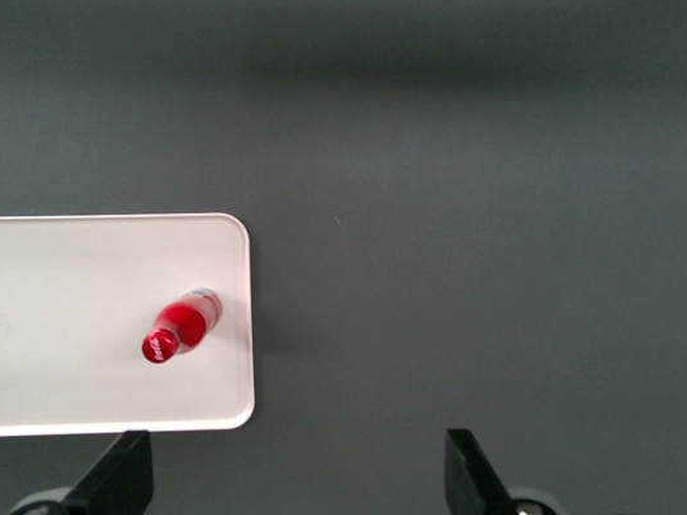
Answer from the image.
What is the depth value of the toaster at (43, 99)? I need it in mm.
no toaster visible
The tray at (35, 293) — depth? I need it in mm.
586
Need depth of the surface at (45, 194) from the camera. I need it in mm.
578
